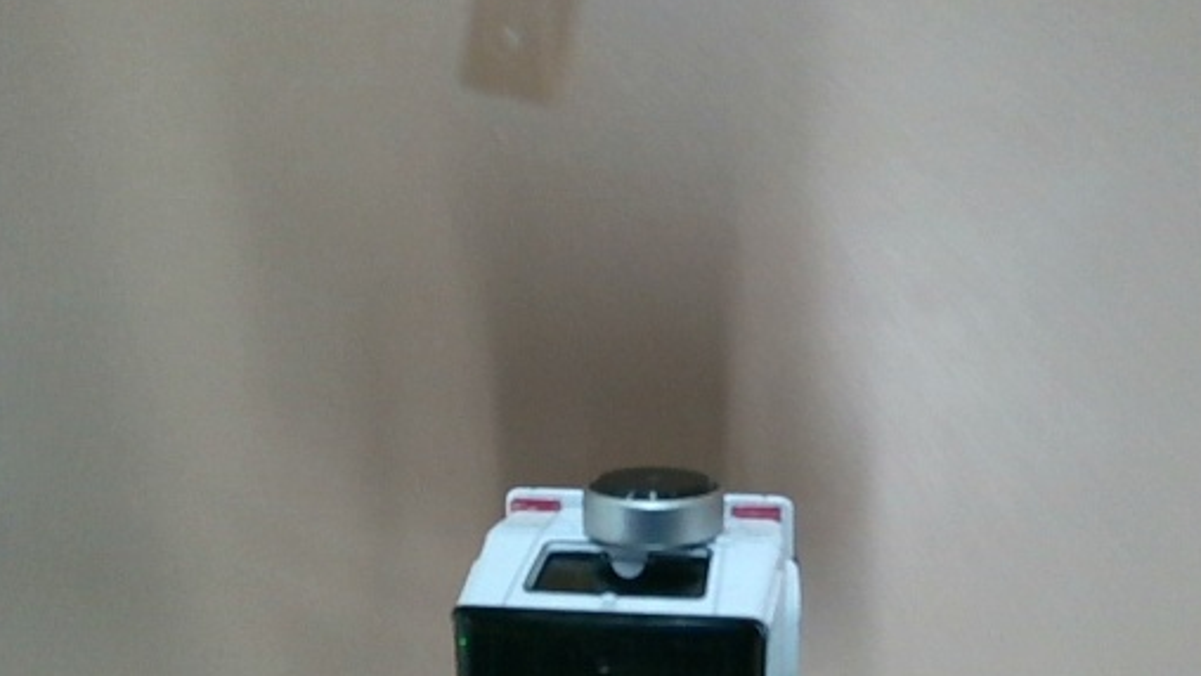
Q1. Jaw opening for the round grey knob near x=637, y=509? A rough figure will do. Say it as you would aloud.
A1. Twenty-one millimetres

